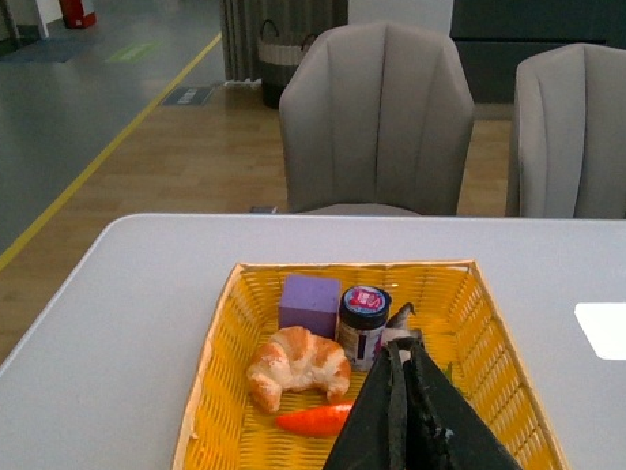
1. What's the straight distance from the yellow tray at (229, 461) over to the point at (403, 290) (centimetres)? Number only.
26.7
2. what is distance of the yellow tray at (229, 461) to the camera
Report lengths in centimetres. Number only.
43.9
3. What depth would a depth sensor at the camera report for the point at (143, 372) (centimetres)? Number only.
56.9
